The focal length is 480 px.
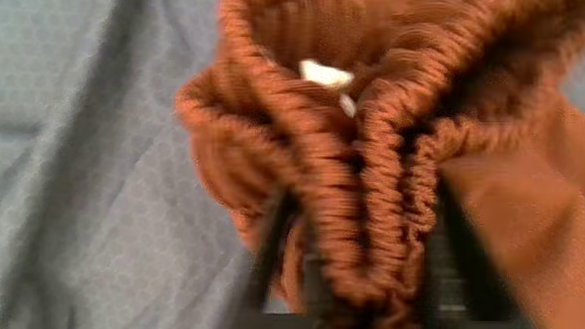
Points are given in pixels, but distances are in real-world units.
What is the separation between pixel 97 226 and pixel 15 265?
33mm

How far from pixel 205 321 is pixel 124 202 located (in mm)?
62

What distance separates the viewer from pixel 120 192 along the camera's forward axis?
0.665ft

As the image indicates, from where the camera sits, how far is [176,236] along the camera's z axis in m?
0.203

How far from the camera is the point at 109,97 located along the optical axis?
0.204 metres

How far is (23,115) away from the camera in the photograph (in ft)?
0.649

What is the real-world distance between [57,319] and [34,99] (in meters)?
0.090

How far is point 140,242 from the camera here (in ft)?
0.662

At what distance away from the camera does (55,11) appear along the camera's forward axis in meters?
0.201

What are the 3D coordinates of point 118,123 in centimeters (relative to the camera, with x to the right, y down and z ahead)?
(-7.3, -1.7, 20.4)

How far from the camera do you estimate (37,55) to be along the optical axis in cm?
19.9

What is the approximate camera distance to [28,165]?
19.2 centimetres

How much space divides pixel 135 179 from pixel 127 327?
0.062 meters

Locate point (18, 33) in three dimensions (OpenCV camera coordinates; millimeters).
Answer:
(-111, -53, 199)

